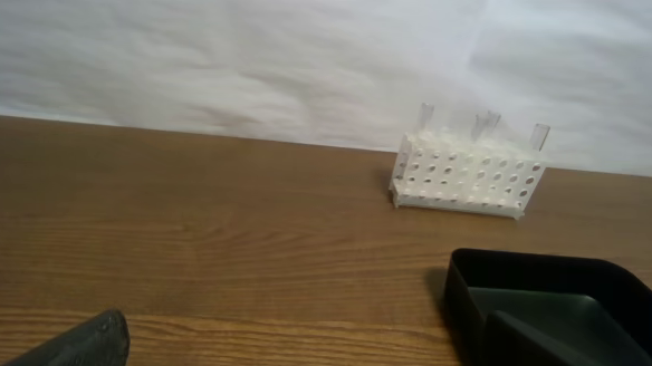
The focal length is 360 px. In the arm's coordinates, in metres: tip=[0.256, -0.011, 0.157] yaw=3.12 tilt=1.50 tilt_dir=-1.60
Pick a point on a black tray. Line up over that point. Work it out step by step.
Black tray: pixel (558, 317)
Going straight down, the gripper lands: below the image
Offset right in the image ≈ 0.262 m
Offset up in the image ≈ 0.181 m
Image right, in the arm's axes = (cos(yaw), sin(yaw)) = (cos(3.12), sin(3.12)) = (-1.000, 0.022)
Image up, in the arm's axes = (-sin(yaw), cos(yaw)) = (-0.022, -1.000)
Move = offset right × image right + offset up × image up = 0.262 × (-1.000, 0.022) + 0.181 × (-0.022, -1.000) = (-0.266, -0.175) m
Goal = tip + move = (0.256, -0.011) + (-0.266, -0.175) = (-0.010, -0.186) m
Length of the move = √((-0.266)² + (-0.175)²) = 0.318 m
Lined up before the move (within 0.02 m)? 0.318 ≥ 0.02, so no
